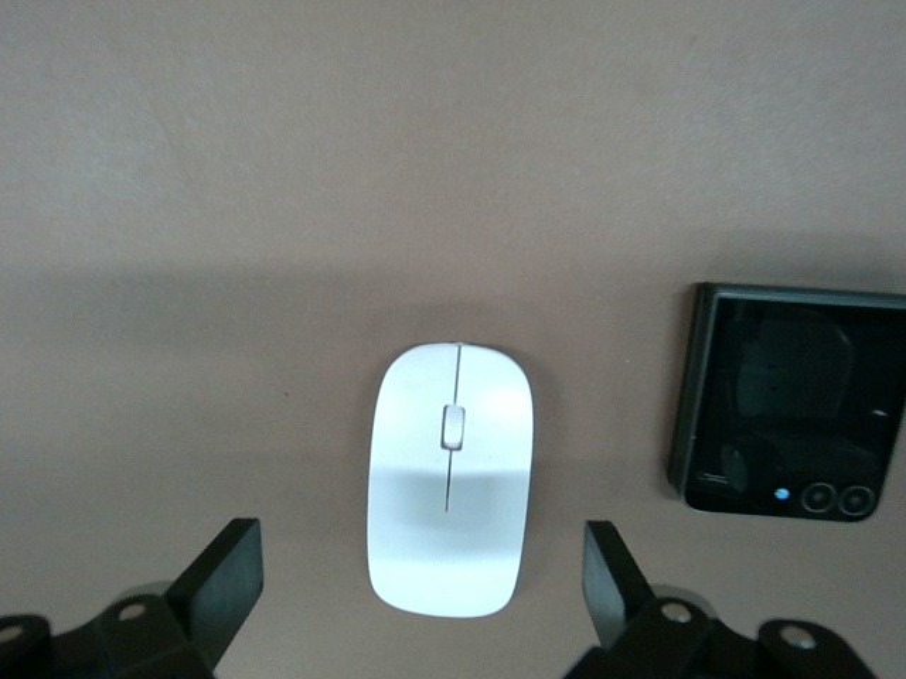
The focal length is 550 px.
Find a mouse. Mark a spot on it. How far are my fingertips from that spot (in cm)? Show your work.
Where the fingertips would meet: pixel (423, 552), depth ≈ 16.4 cm
Mouse: pixel (455, 416), depth ≈ 18.8 cm
Ahead = object depth − fingertip depth = 18.8 − 16.4 = 2.4 cm
Right of the fingertips ≈ 1.0 cm
Down from the fingertips ≈ -3.8 cm
Distance = √(ahead² + right² + down²) = √(2.4² + 1.0² + (-3.8)²) = 4.6 cm
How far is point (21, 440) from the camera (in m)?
0.22
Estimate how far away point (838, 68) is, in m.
0.18
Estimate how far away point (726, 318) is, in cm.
18.3
